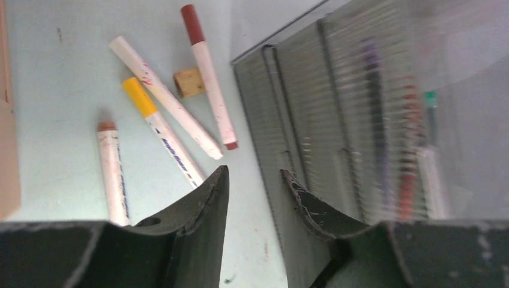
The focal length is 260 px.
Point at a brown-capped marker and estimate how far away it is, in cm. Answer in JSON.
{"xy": [111, 174], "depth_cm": 18.2}
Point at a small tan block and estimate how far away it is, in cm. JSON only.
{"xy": [189, 82], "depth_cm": 21.4}
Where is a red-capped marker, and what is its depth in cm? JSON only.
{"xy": [207, 72], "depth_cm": 21.2}
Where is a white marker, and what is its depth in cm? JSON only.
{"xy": [165, 96], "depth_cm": 20.4}
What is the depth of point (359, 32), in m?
0.147
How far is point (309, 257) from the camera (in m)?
0.064
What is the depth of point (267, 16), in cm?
27.3
